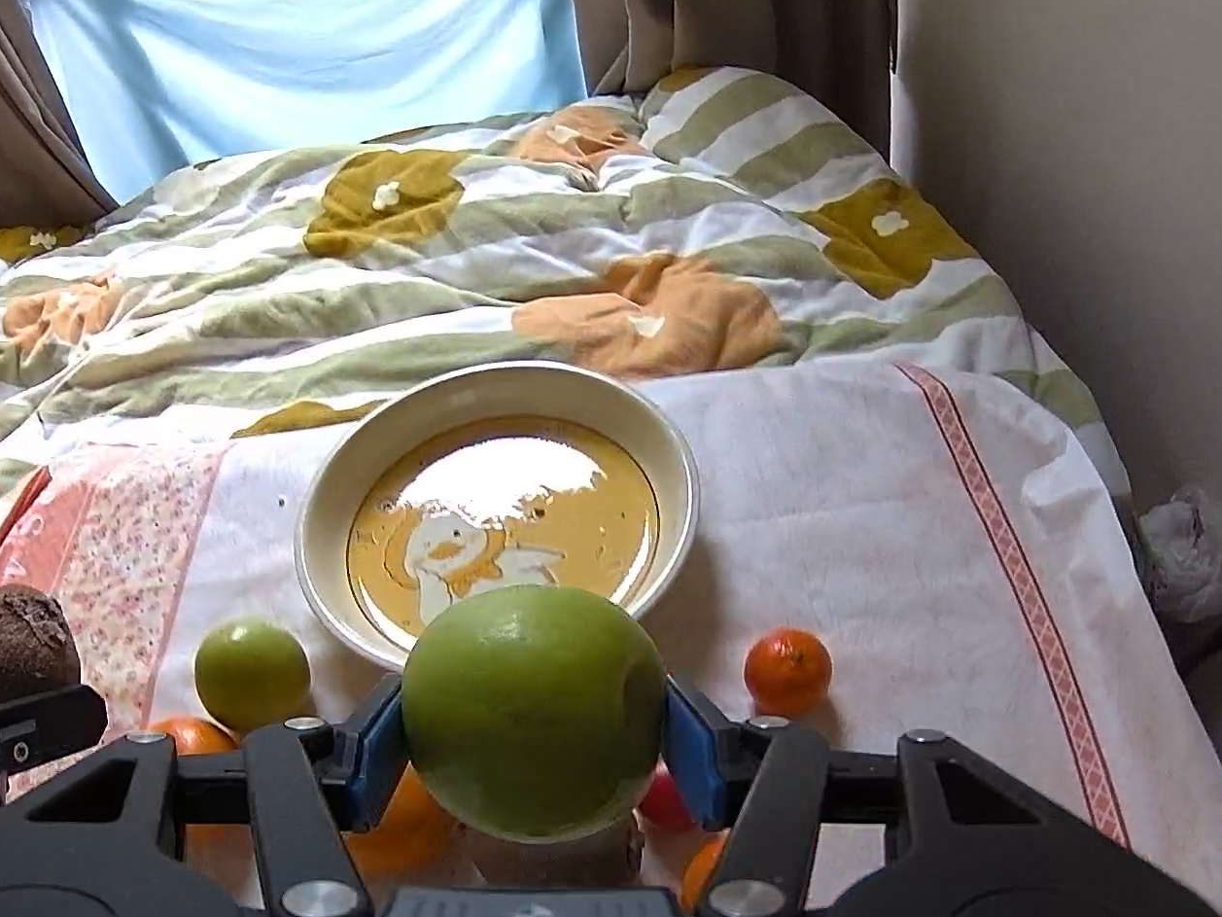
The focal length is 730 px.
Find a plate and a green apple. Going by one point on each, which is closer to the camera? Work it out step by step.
Plate: at (501, 476), depth ≈ 39.1 cm
Green apple: at (533, 694), depth ≈ 11.1 cm
Comparison: 11.1 < 39.1
Answer: green apple
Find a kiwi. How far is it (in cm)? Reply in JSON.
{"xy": [10, 647], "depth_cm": 15.6}
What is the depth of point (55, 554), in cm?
41.8
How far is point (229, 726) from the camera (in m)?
0.301
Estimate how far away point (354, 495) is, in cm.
38.8
